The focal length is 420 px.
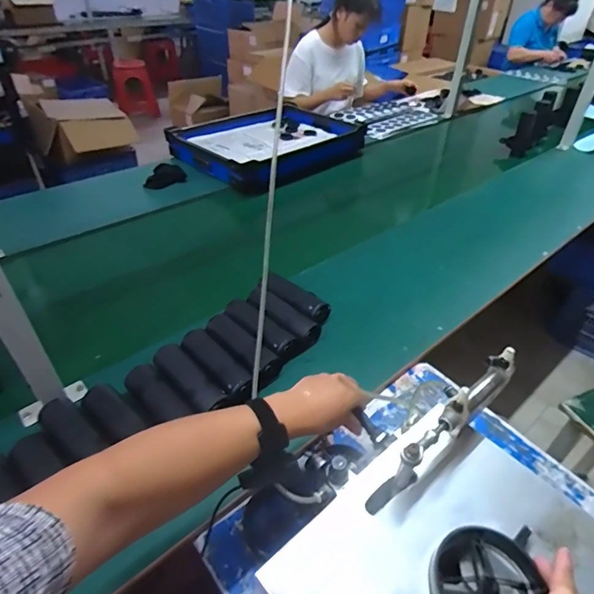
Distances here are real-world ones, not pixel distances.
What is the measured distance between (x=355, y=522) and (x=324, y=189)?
1293 millimetres

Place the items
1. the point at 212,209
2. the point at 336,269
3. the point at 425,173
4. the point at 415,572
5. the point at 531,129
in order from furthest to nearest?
1. the point at 425,173
2. the point at 531,129
3. the point at 212,209
4. the point at 336,269
5. the point at 415,572

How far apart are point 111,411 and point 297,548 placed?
406 millimetres

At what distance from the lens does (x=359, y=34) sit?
190.1cm

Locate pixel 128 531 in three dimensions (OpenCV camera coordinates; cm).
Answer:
(-15.1, 21.0, 37.9)

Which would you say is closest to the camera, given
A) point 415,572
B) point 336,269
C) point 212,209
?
point 415,572

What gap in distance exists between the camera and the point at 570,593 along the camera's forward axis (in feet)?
1.085

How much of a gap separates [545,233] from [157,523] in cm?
119.8

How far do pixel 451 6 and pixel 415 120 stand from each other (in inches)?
17.83

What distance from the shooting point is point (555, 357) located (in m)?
1.856

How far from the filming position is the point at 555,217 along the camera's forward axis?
126.5 cm

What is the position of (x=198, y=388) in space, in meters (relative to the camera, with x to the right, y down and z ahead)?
(-0.158, 0.146, 0.676)

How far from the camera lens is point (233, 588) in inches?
20.50

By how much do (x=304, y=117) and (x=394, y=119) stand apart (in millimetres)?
420

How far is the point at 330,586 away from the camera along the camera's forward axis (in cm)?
40.0

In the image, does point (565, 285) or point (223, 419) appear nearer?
point (223, 419)

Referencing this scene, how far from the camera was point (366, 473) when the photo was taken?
19.34 inches

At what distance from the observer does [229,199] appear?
134.5cm

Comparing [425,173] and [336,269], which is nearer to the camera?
[336,269]

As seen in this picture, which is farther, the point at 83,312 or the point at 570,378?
the point at 570,378

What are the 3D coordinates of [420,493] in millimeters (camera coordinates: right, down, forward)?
(132, 210, 452)

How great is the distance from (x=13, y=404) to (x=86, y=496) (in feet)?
1.499

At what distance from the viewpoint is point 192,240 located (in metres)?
1.369
